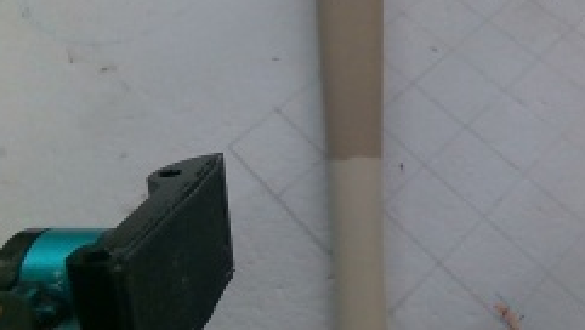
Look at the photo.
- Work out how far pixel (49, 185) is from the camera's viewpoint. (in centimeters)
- Estimated at 17.2 cm.
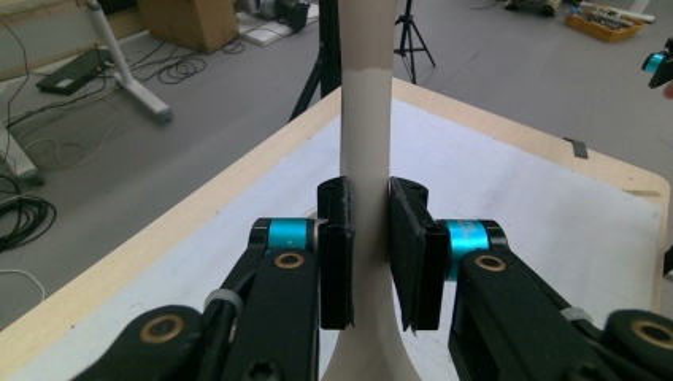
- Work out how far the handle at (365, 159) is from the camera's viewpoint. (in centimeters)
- Estimated at 9.6 cm.
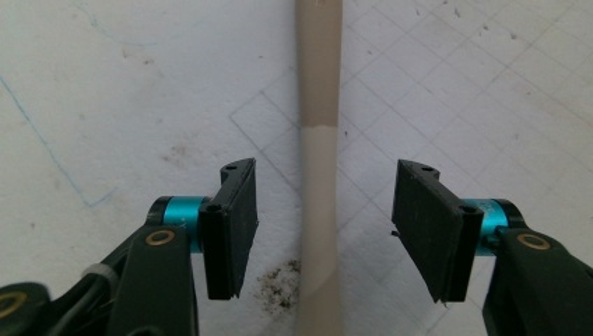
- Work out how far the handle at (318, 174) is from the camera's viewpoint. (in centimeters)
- Estimated at 13.0 cm.
